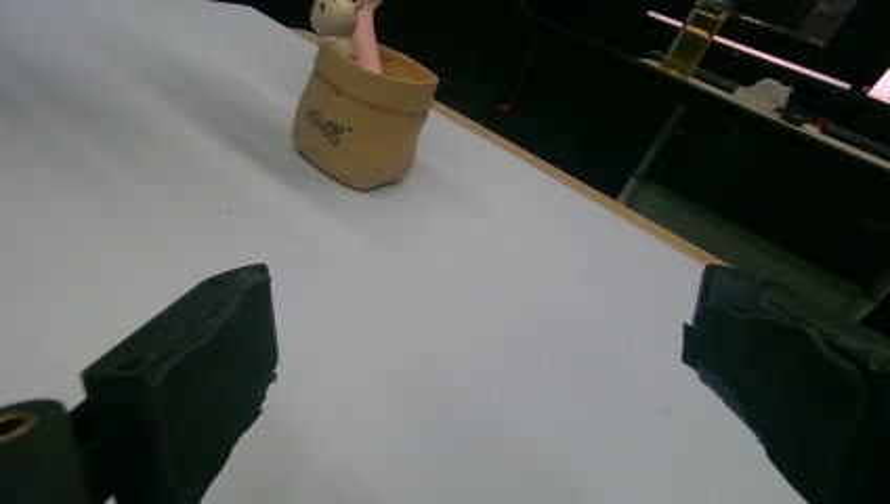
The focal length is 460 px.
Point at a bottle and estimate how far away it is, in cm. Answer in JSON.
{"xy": [685, 53], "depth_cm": 111.3}
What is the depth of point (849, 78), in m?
1.240
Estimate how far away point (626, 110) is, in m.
1.540
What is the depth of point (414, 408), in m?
0.176
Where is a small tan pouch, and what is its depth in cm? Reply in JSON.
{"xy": [362, 110], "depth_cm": 27.0}
